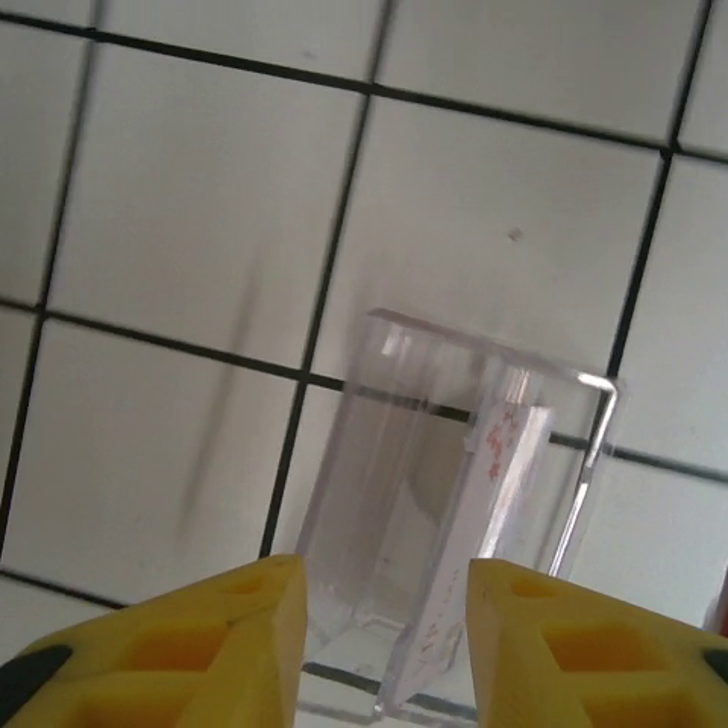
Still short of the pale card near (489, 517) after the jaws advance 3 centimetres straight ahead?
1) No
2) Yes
2
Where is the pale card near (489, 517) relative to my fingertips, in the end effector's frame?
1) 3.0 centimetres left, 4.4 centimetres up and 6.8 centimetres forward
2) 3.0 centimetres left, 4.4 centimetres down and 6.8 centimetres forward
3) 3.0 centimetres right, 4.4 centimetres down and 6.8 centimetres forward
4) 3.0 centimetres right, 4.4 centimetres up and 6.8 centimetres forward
3
